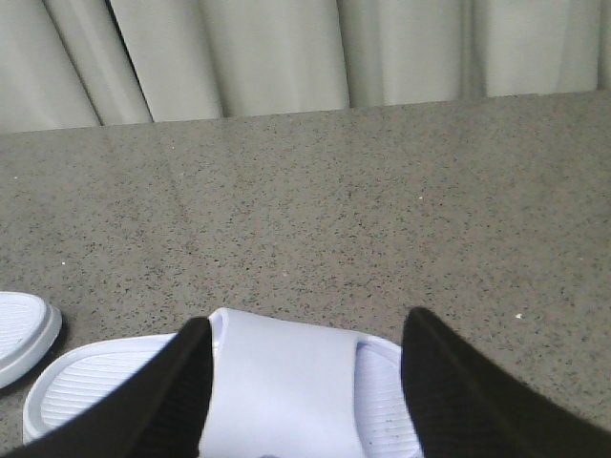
Relative to the hand, does the slipper at (31, 323) fall on the left or right?
Answer:
left
